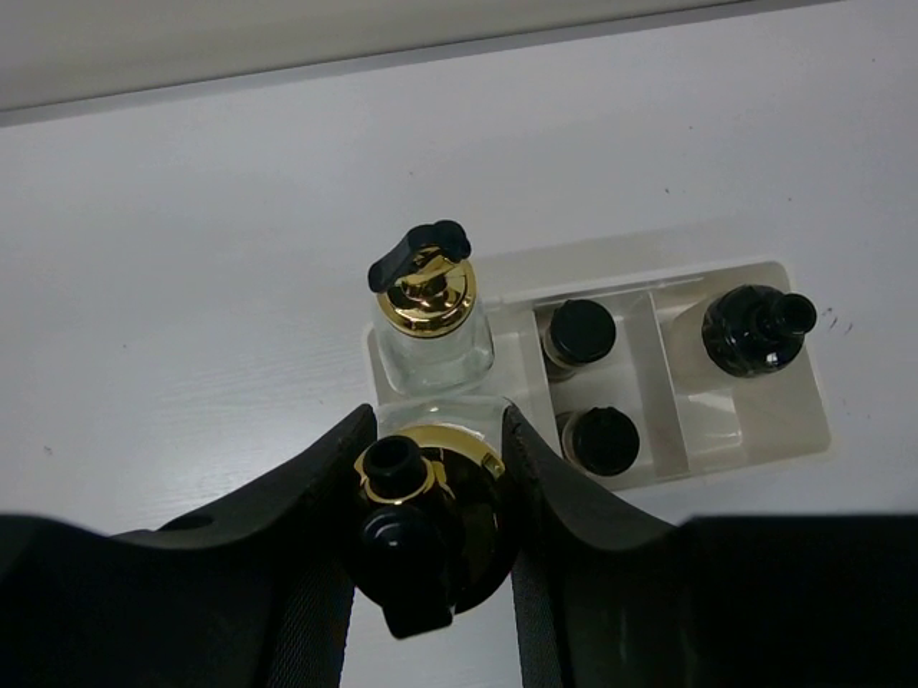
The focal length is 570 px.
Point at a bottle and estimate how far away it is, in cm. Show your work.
Location: (578, 337)
Edge pixels: (557, 308), (589, 362)
Size in the image = sqrt((589 - 557)**2 + (362 - 308)**2) = 63 px
True size ~ 3.9 cm
Depth = focal length * true size / size in the image = 570 * 3.9 / 63 = 35.3 cm
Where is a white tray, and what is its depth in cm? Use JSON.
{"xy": [763, 422], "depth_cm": 42.5}
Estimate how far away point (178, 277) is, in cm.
46.2
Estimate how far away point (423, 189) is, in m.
0.481
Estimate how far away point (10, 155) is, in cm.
47.5
